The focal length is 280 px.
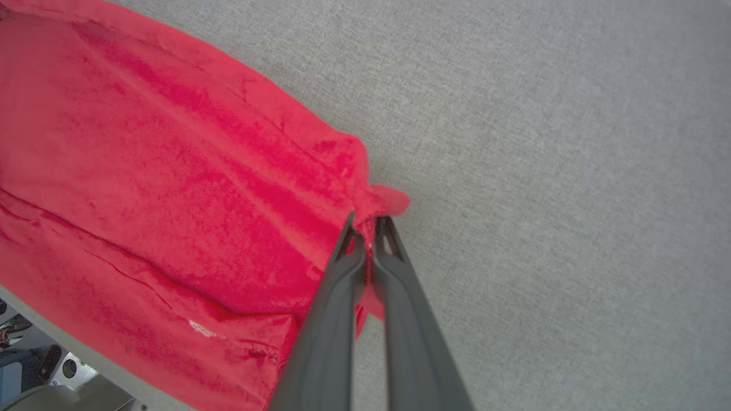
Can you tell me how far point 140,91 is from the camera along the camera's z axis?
18.2cm

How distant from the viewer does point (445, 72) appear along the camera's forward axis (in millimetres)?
185

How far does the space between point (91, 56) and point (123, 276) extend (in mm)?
154

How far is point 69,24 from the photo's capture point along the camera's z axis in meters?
0.186

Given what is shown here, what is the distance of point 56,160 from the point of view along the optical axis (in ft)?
0.597

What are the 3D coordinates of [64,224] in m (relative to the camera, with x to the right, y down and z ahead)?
(-0.203, 0.016, 0.179)

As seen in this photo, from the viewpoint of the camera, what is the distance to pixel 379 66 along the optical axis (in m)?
0.186

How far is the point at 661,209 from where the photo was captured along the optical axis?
0.587ft

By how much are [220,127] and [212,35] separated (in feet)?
0.225

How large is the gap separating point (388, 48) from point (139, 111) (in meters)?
0.171

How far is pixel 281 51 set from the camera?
0.613 feet

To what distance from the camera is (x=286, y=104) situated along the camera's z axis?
174 millimetres

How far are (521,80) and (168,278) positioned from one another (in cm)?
26.6

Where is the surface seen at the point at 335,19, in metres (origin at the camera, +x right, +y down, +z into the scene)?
(-0.020, -0.125, 0.190)

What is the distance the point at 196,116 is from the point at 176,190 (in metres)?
0.049

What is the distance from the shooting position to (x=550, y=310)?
0.568 feet

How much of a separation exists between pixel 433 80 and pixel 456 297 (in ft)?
0.464

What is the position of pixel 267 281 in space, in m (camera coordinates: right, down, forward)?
(-0.060, 0.049, 0.174)
